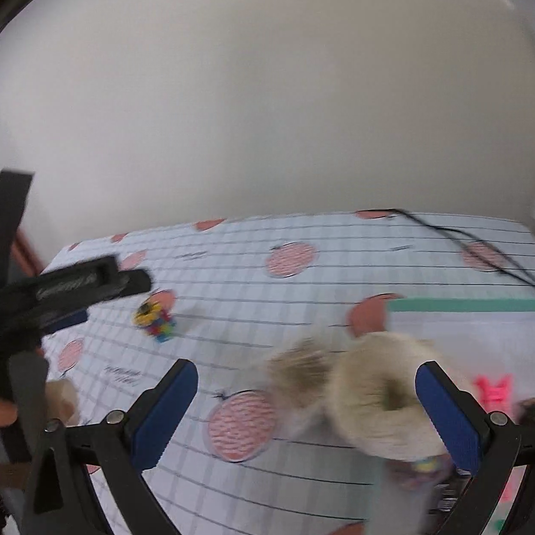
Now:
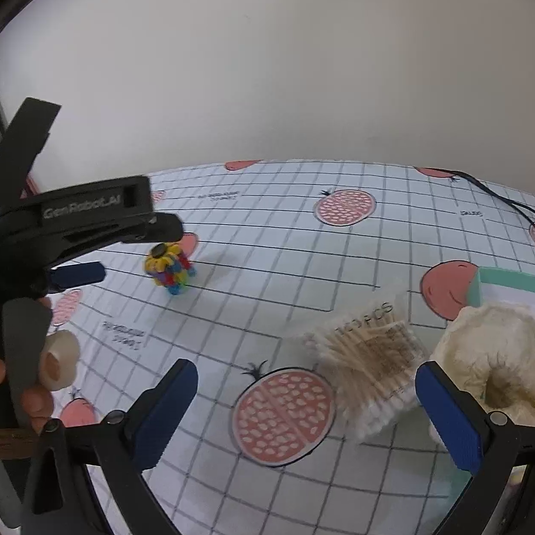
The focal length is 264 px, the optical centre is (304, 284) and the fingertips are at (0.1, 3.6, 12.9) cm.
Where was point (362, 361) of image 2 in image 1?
[289, 381]
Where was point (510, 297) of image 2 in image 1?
[426, 319]
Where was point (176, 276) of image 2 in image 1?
[161, 327]
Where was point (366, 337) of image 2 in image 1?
[292, 364]
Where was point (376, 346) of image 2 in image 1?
[299, 370]
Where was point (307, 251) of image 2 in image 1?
[259, 300]
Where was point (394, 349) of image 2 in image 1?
[312, 371]
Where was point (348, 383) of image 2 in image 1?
[284, 398]
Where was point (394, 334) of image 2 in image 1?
[313, 360]
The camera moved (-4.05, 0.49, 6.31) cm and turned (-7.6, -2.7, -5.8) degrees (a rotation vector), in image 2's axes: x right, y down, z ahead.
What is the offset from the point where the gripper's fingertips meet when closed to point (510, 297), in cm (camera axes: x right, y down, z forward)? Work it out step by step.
Match in image 1: (426, 319)
Lens distortion: too large to triangulate
Depth ≈ 16.5 cm
Right of the camera ≈ 16.7 cm
Down from the camera ≈ 1.1 cm
From the fingertips = (right, down, depth) - fingertips = (16.7, 1.1, 16.5) - (0.1, 3.6, 12.9) = (16.6, -2.5, 3.6) cm
Would closing now pinch that exact spot? no
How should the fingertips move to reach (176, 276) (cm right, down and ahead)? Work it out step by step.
Match in image 1: (161, 327)
Lens distortion: too large to triangulate
Depth ≈ 21.4 cm
Right of the camera ≈ -11.2 cm
Down from the camera ≈ -0.7 cm
From the fingertips = (right, down, depth) - fingertips = (-11.2, -0.7, 21.4) - (0.1, 3.6, 12.9) = (-11.3, -4.3, 8.5) cm
Would closing now pinch that exact spot? no
